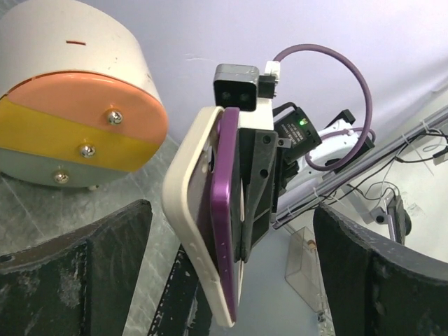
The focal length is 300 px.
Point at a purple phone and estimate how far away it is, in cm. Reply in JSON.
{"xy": [220, 195], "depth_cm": 12.2}
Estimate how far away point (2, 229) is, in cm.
41.8
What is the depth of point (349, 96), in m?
0.827
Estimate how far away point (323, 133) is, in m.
0.542
